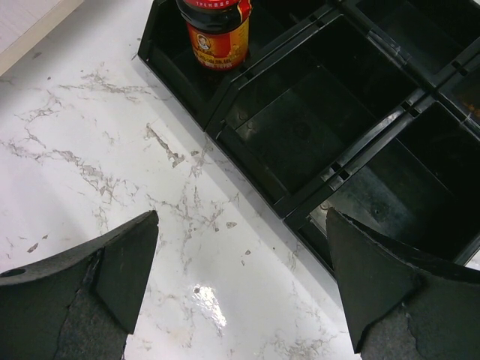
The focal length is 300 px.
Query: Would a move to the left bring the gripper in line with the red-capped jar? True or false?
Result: True
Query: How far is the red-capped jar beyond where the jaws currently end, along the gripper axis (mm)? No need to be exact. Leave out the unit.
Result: 171
